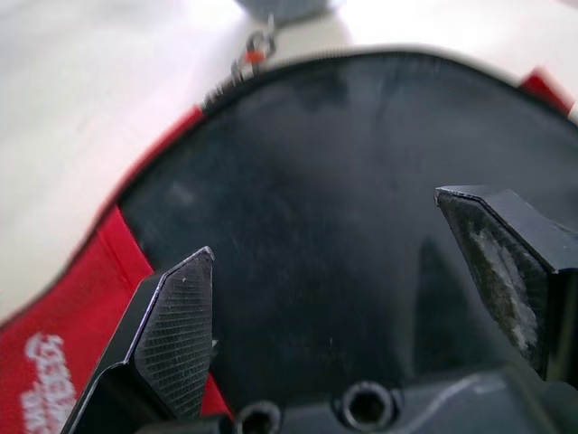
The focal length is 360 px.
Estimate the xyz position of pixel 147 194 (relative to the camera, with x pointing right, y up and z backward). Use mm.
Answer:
(-46, 7, -118)

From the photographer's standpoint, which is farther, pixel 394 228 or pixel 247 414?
pixel 394 228

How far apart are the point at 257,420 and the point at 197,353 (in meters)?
0.022

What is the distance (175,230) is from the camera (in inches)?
4.39

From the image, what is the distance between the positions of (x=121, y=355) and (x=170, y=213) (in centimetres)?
6.0

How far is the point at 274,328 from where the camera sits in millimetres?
100

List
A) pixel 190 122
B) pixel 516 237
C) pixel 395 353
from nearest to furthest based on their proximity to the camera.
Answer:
pixel 516 237 < pixel 395 353 < pixel 190 122

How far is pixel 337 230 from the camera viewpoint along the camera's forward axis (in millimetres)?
113

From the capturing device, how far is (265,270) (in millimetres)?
108

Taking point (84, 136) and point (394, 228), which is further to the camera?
point (84, 136)

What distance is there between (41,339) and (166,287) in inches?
2.73

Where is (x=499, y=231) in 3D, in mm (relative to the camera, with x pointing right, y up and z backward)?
(42, -3, -69)

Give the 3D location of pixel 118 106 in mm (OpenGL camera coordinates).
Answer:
(-82, 55, -175)

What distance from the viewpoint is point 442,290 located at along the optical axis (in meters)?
0.097

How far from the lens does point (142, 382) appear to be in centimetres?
6.1

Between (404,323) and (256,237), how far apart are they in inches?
1.98

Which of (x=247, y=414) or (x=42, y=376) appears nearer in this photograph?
(x=247, y=414)

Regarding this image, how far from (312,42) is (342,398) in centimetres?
19.1

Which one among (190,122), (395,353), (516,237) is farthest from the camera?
(190,122)

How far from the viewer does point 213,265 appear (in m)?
0.109

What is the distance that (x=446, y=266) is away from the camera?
100 millimetres

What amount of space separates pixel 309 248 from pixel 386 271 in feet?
0.080

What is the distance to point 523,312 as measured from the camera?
6.5 centimetres
